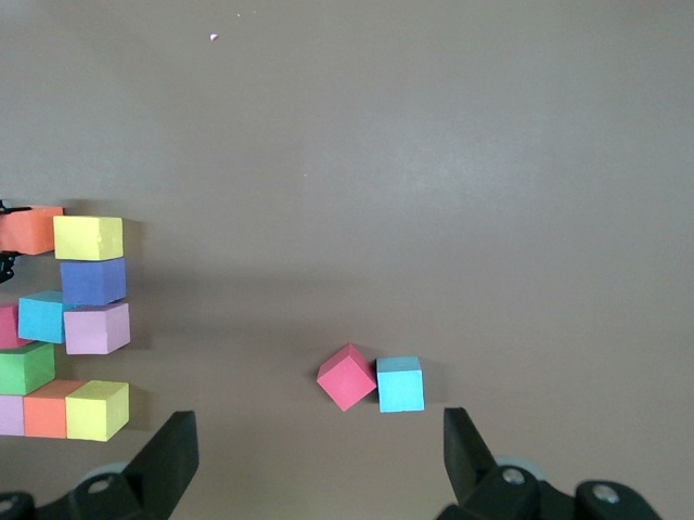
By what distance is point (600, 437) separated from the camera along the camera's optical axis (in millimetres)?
628

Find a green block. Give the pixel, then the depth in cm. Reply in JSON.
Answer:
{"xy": [24, 368], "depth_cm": 58.5}

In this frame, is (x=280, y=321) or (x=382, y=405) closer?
(x=382, y=405)

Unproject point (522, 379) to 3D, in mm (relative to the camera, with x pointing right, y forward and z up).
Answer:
(258, 623, -176)

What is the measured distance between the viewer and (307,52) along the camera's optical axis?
0.583m

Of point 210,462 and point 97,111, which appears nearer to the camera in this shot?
point 97,111

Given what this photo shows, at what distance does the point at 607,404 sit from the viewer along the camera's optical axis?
622 millimetres

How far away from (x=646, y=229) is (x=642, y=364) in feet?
0.656

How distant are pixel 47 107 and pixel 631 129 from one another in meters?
0.833

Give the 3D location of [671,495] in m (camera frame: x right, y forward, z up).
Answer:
(0.489, 0.633, -0.355)

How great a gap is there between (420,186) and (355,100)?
15.2 cm

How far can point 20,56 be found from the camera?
59.8cm

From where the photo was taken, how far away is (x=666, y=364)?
0.612 metres

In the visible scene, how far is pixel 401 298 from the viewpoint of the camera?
61.6cm

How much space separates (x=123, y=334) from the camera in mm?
617

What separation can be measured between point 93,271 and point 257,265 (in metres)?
0.219

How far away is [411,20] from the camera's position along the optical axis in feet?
1.881
